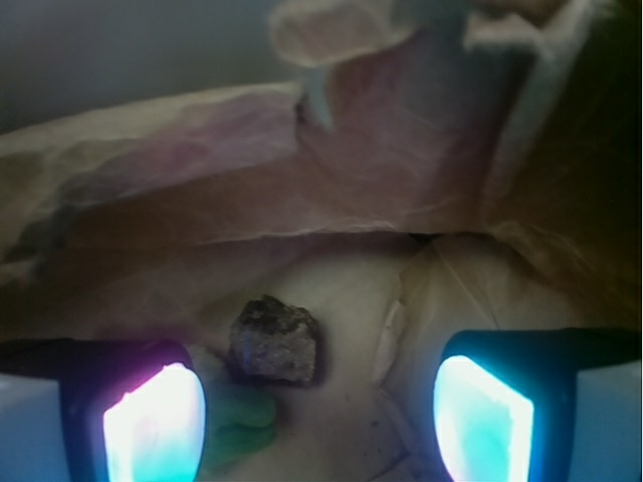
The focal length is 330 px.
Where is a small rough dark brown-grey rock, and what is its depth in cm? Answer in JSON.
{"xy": [276, 338], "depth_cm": 9.9}
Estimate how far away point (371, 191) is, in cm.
7.3
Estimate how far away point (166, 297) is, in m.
0.121
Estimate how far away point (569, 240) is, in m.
0.076
